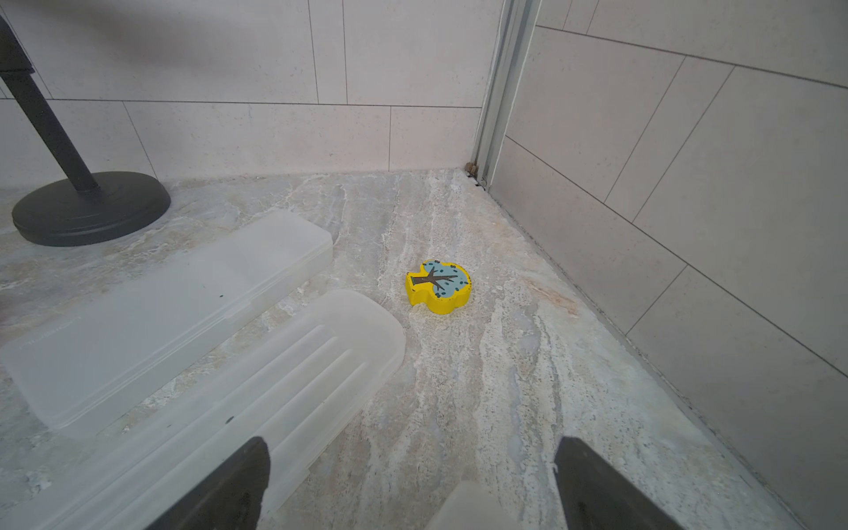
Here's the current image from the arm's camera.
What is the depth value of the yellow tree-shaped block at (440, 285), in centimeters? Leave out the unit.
25.5
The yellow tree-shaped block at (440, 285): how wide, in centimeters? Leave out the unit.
5.6
